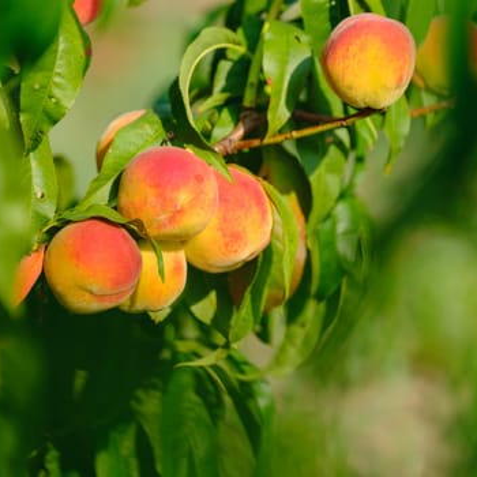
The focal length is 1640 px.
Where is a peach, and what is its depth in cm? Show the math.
Position in the image: (233, 225)
Opposite edges: (210, 271), (256, 177)
Apparent size = sqrt((256 - 210)**2 + (271 - 177)**2) = 105 px
Actual size ~ 6.9 cm
Depth = focal length * actual size / apparent size = 1640 * 6.9 / 105 = 107.8 cm
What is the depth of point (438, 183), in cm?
62.2
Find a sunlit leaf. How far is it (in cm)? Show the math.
Position in the image: (196, 56)
Opposite edges: (186, 113), (221, 27)
Apparent size = sqrt((221 - 186)**2 + (113 - 27)**2) = 93 px
Actual size ~ 6.4 cm
Depth = focal length * actual size / apparent size = 1640 * 6.4 / 93 = 112.9 cm
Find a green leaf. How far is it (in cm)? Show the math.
Position in the image: (282, 240)
Opposite edges: (274, 187), (285, 296)
Apparent size = sqrt((285 - 274)**2 + (296 - 187)**2) = 110 px
Actual size ~ 7.4 cm
Depth = focal length * actual size / apparent size = 1640 * 7.4 / 110 = 110.3 cm
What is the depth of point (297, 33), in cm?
114.1
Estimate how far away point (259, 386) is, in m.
1.193
